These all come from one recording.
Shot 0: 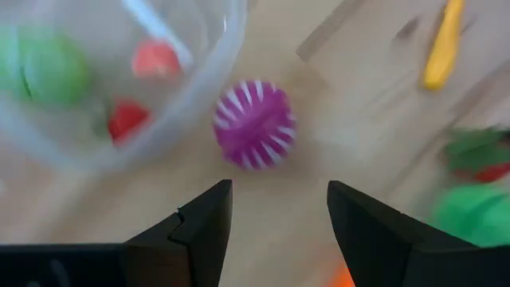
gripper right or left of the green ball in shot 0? right
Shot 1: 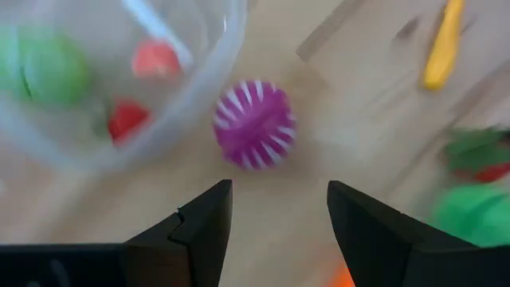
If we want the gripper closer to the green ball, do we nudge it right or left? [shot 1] left
